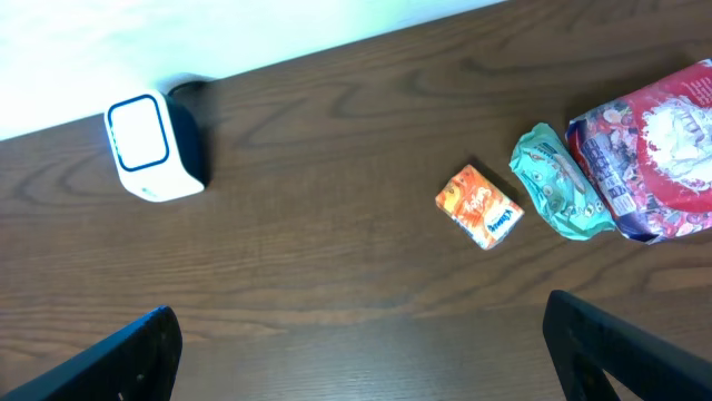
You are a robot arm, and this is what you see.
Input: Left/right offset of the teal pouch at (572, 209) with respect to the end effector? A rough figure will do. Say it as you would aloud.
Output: Twenty centimetres right
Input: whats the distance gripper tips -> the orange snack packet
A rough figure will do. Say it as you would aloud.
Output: Thirty centimetres
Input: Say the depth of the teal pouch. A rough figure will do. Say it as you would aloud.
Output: Thirty-three centimetres
